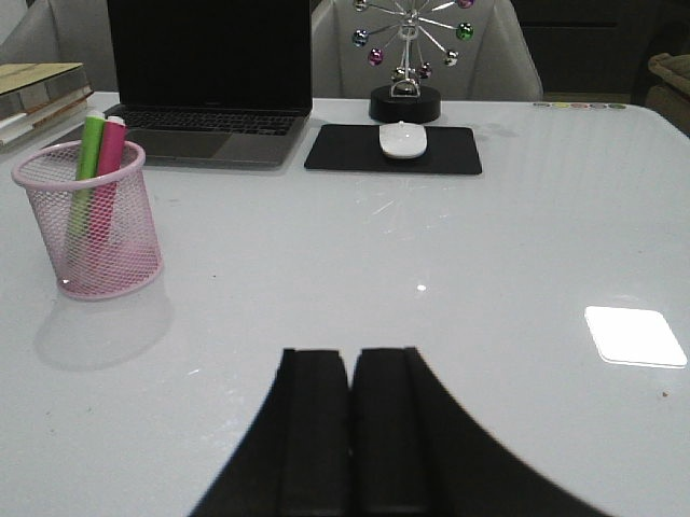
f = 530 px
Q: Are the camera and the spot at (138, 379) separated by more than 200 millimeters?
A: Yes.
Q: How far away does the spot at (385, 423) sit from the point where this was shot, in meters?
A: 0.091 meters.
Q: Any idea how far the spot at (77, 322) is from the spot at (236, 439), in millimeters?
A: 169 millimeters.
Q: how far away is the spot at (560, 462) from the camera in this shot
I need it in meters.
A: 0.286 meters.
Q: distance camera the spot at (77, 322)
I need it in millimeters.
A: 390 millimeters.
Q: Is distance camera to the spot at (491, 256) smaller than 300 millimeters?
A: No.
